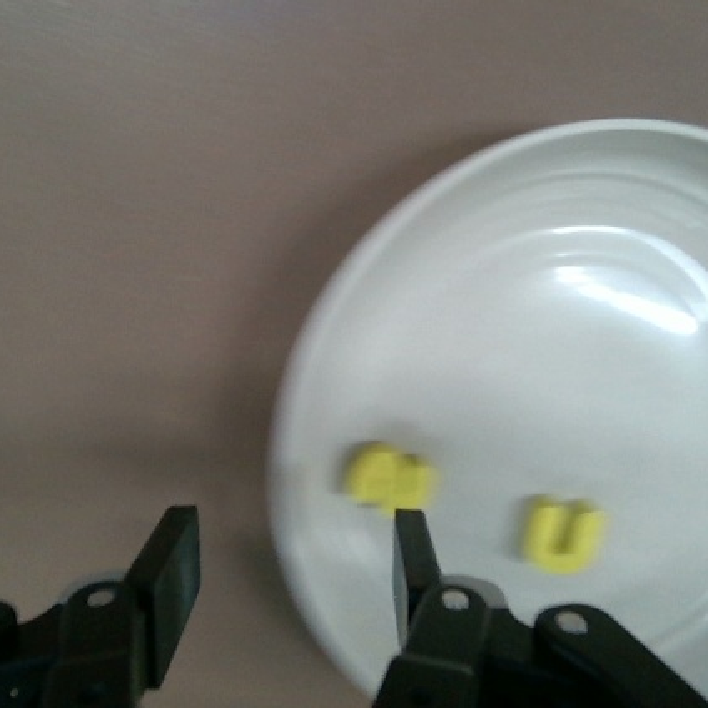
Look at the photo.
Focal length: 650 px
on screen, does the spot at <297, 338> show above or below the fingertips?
The spot at <297, 338> appears above the fingertips in the picture.
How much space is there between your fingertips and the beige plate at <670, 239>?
The distance separating the beige plate at <670, 239> from the fingertips is 14.8 centimeters.
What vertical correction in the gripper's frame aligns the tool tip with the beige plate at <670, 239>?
The up/down offset of the beige plate at <670, 239> from the tool axis, in gripper coordinates, is 7.7 centimeters up.
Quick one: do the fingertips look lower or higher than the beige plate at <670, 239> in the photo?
The fingertips are lower in the photo.
